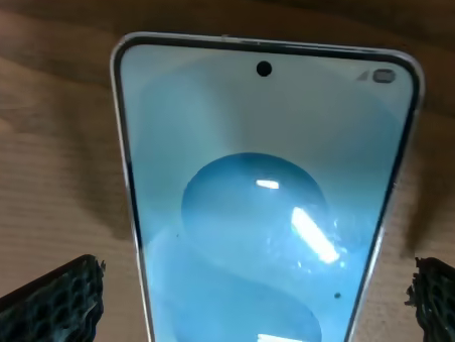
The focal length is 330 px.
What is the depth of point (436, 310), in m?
0.086
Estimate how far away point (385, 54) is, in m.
0.075
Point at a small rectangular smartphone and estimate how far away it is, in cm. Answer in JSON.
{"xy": [266, 123], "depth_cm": 7.8}
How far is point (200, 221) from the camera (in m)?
0.092
